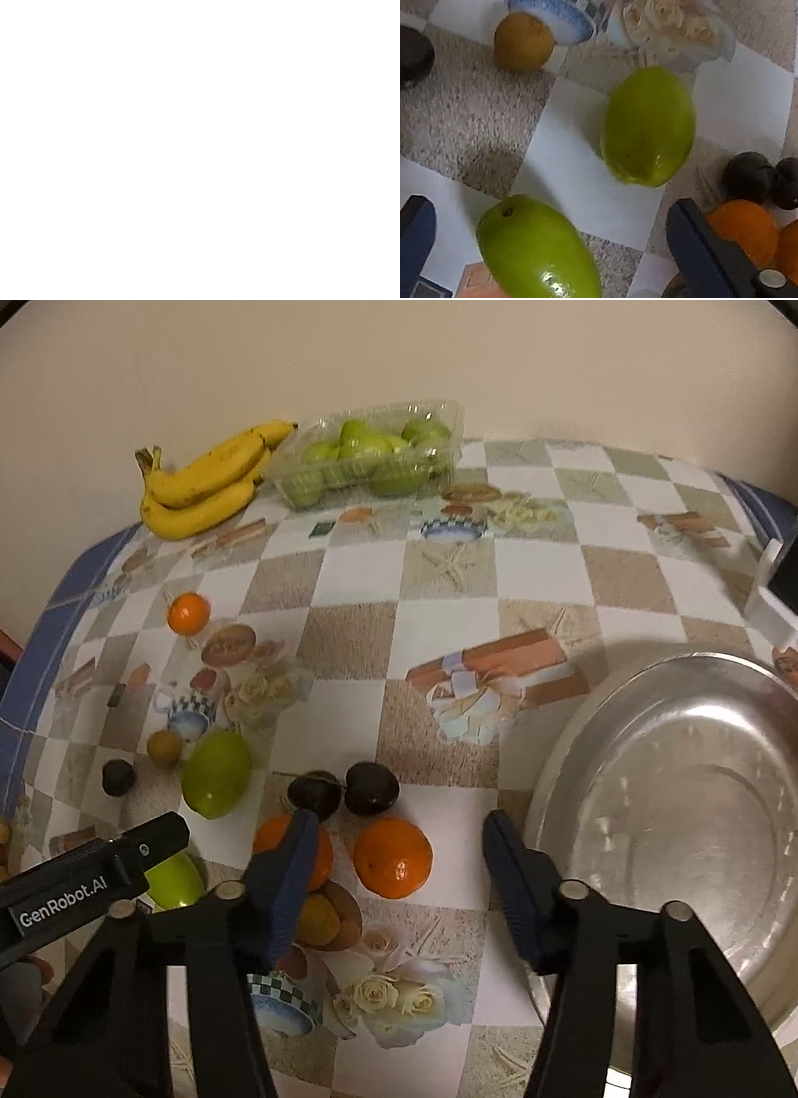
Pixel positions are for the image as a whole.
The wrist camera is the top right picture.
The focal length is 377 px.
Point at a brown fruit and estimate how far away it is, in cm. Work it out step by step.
Location: (524, 41)
Edges: (494, 35), (551, 53)
Apparent size = √((551 − 494)² + (53 − 35)²) = 60 px
Real size ≈ 2.5 cm
Distance = focal length × real size / apparent size = 377 × 2.5 / 60 = 15.7 cm
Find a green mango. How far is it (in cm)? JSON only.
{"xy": [537, 259], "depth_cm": 12.0}
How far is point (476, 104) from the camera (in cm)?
16.4
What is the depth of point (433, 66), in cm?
16.5
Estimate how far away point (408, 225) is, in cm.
8.9
